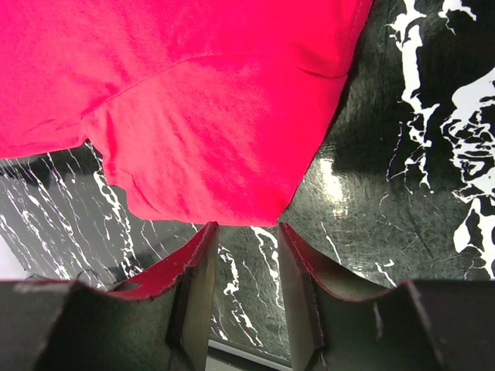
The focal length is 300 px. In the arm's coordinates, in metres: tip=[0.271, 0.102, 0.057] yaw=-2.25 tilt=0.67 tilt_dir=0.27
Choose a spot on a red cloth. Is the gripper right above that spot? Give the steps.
Red cloth: at (205, 100)
Where the gripper would land: (288, 190)
Gap right in the image ≈ -0.057 m
Gap up in the image ≈ 0.049 m
Image right, in the arm's axes = (cos(yaw), sin(yaw)) = (cos(-2.25), sin(-2.25)) = (-0.628, -0.778)
Image up, in the arm's axes = (-sin(yaw), cos(yaw)) = (0.778, -0.628)
Move = gap right · image right + gap up · image up = -0.057 · (-0.628, -0.778) + 0.049 · (0.778, -0.628) = (0.074, 0.014) m
New position = tip + move = (0.271, 0.102) + (0.074, 0.014) = (0.345, 0.116) m
Length of the move = √(0.074² + 0.014²) = 0.075 m
Lined up (within 0.02 m)? 0.075 ≥ 0.02, so no
